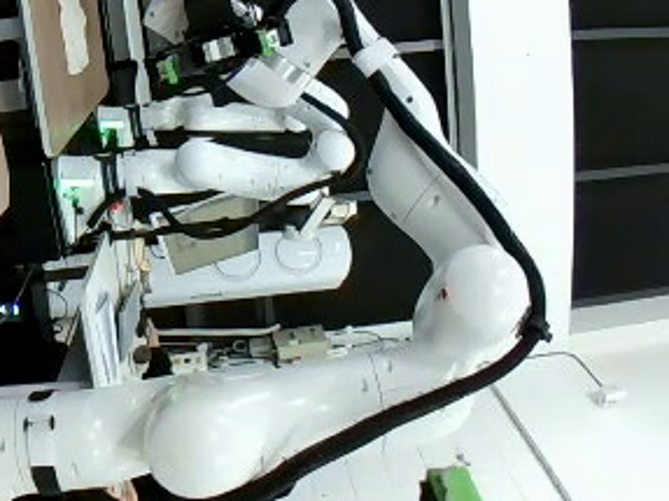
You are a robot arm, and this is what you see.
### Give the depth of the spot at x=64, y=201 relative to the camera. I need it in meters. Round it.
1.85 meters.

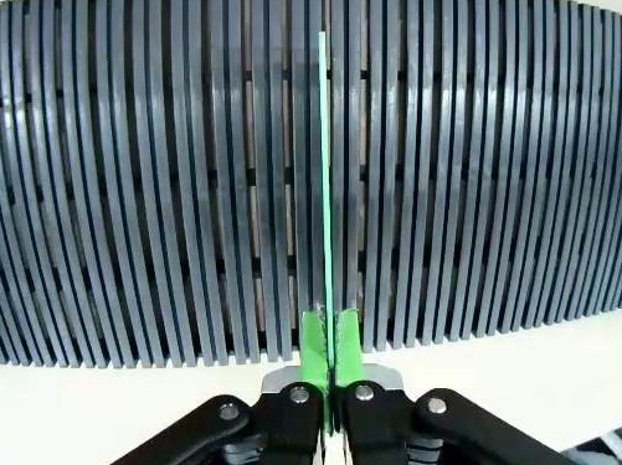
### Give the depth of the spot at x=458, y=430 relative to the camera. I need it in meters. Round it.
0.09 meters.

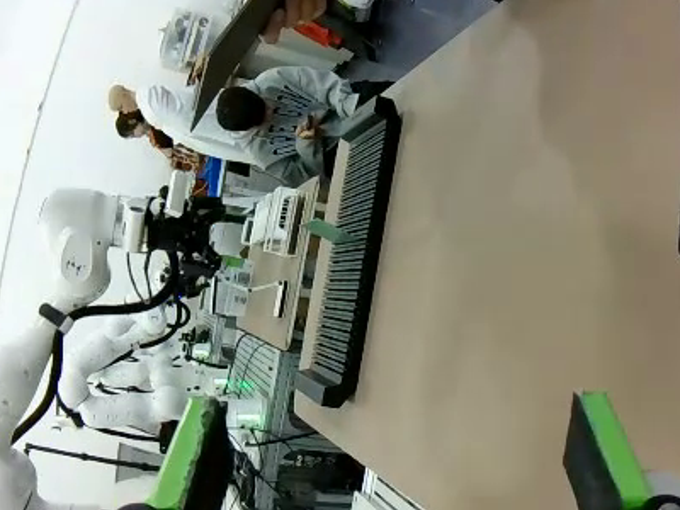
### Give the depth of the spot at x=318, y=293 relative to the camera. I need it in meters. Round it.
1.16 meters.

